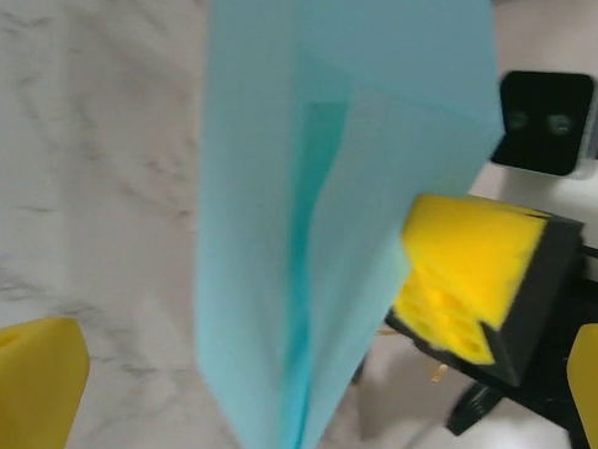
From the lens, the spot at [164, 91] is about 34.3 cm away.
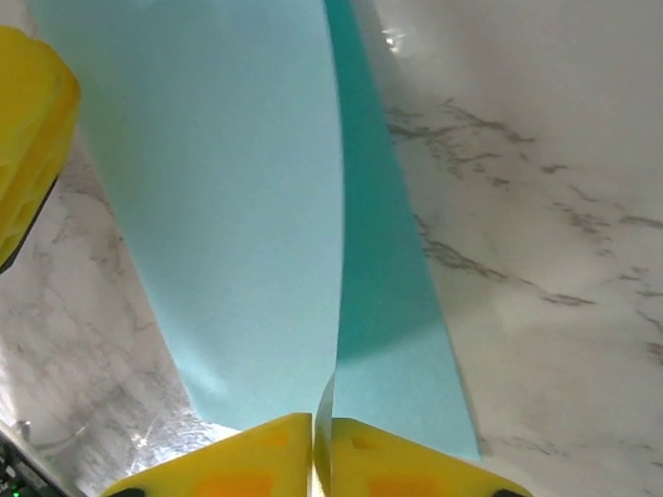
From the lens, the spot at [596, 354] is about 8.1 cm away.
